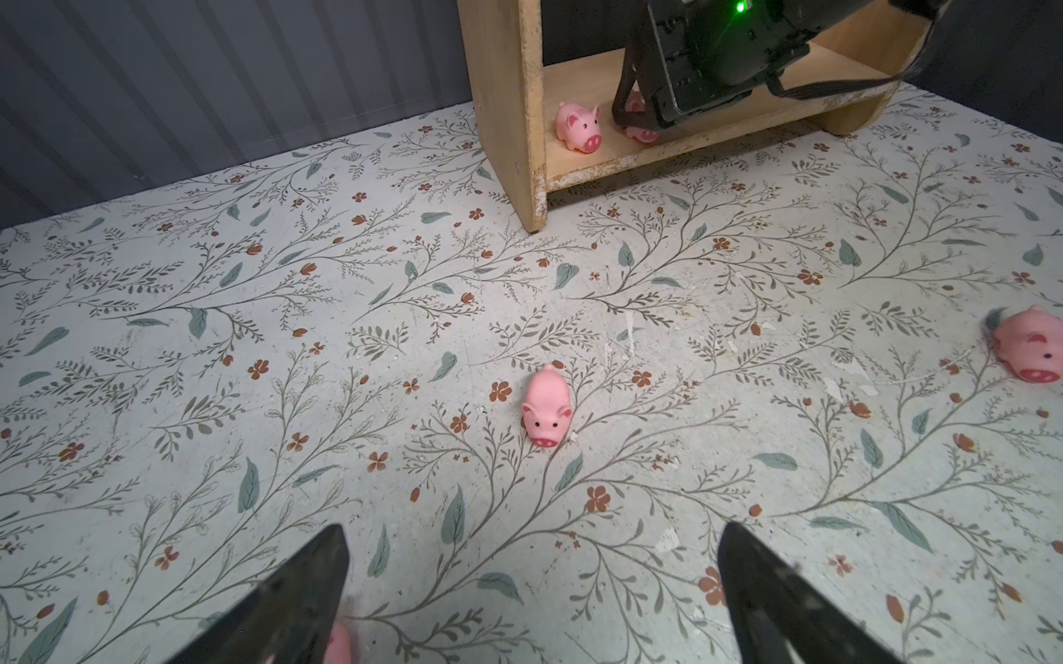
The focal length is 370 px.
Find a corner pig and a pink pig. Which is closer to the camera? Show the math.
Corner pig: at (577, 128), depth ≈ 31.3 cm
Pink pig: at (548, 404), depth ≈ 24.1 cm
Comparison: 24.1 < 31.3
Closer to the camera: pink pig
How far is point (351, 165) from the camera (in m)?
0.464
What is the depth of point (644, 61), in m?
0.255
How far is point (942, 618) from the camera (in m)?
0.189
